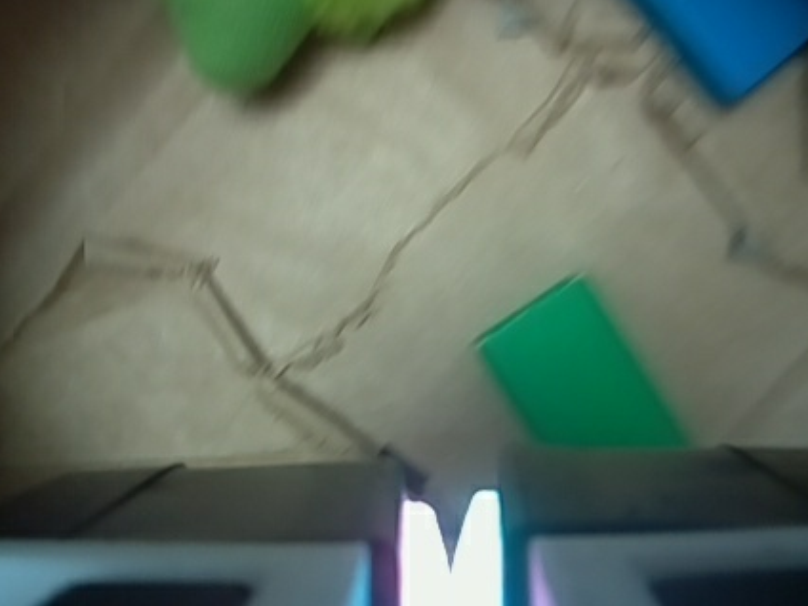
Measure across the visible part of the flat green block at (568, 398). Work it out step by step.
Real size ≈ 3.0 cm
Edges: (526, 426), (635, 355)
Apparent size = √((635 - 526)² + (426 - 355)²) = 130 px
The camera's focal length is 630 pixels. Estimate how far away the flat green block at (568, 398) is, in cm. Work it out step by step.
Depth = focal length × real size / apparent size = 630 × 3.0 / 130 = 14.5 cm
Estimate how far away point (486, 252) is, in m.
0.16
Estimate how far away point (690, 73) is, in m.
0.15
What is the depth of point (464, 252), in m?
0.16
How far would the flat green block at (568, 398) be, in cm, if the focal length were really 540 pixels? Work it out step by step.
Depth = focal length × real size / apparent size = 540 × 3.0 / 130 = 12.5 cm
